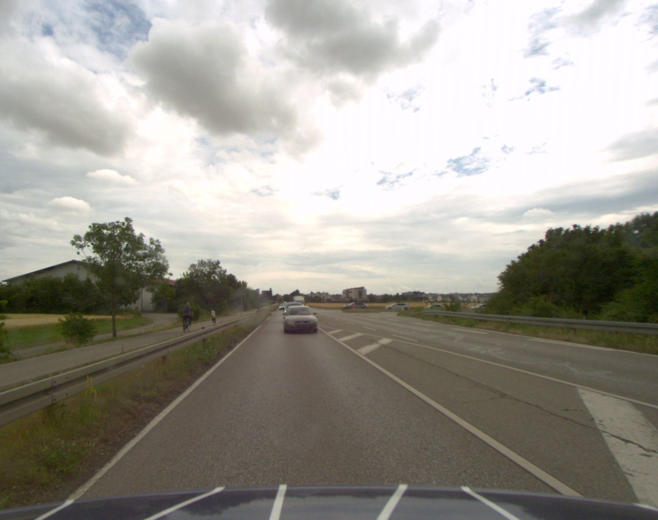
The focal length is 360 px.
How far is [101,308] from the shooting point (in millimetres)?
49292

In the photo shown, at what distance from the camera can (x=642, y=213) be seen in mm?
35893

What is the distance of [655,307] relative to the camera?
17.9m

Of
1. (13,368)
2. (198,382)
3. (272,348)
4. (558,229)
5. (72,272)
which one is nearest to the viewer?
(198,382)

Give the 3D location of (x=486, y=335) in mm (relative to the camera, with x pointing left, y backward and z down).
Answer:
(-6830, -16589, 3440)

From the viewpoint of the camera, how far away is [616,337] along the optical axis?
1215cm

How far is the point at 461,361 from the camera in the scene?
31.8 ft

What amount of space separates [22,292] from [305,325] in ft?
185

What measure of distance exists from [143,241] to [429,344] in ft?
54.3

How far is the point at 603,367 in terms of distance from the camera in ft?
29.3

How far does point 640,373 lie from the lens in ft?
26.5

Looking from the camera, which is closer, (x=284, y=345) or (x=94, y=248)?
(x=284, y=345)

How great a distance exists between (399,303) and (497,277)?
4217cm

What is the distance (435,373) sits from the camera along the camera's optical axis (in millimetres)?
8086

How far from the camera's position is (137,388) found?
18.5 feet

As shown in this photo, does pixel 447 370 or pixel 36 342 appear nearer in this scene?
pixel 447 370

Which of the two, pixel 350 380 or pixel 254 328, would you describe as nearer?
pixel 350 380

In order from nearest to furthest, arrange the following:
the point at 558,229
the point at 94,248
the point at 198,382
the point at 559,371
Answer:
1. the point at 198,382
2. the point at 559,371
3. the point at 94,248
4. the point at 558,229

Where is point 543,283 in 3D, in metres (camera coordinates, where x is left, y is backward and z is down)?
(-14.27, -26.37, 1.80)

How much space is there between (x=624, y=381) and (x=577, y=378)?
28.9 inches

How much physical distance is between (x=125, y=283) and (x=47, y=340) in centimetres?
871

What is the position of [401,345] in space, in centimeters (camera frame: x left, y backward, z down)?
(-254, -1302, 315)

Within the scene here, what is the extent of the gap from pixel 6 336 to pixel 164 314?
48.8 meters
